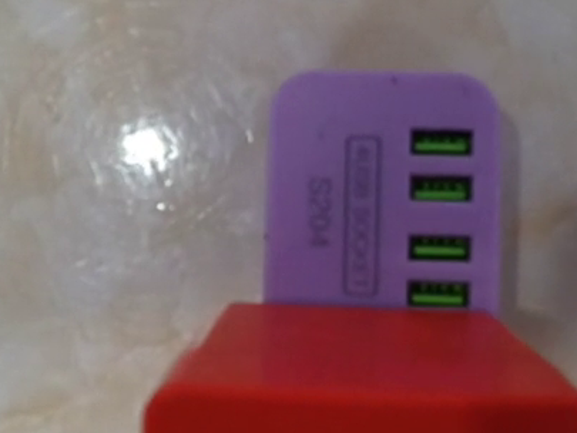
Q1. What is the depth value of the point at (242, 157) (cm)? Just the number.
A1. 18.1

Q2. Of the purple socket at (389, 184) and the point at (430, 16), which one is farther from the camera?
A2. point at (430, 16)

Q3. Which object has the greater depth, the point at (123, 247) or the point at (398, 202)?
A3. point at (123, 247)

